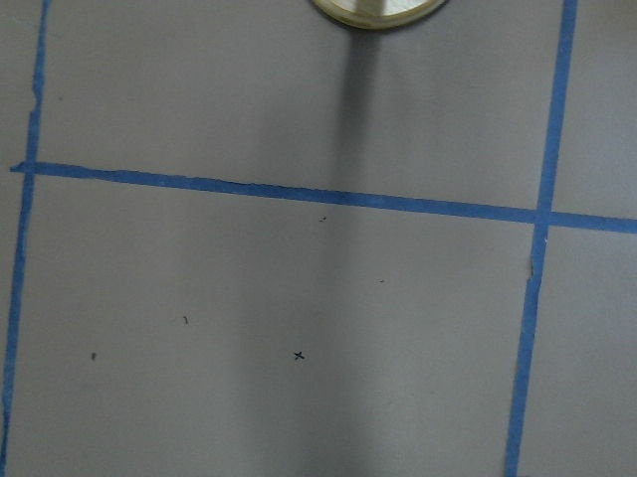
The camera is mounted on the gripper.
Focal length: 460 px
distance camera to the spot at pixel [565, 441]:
33.7 centimeters
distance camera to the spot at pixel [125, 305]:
36.8 centimeters
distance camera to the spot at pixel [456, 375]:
34.3 centimeters
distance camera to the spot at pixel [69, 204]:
37.1 centimeters
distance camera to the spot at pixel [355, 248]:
34.9 centimeters
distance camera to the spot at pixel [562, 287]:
33.5 centimeters
